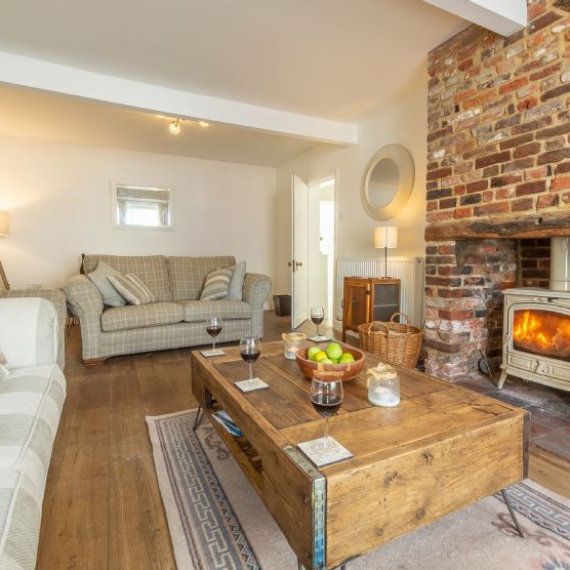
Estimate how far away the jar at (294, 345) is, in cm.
164.0
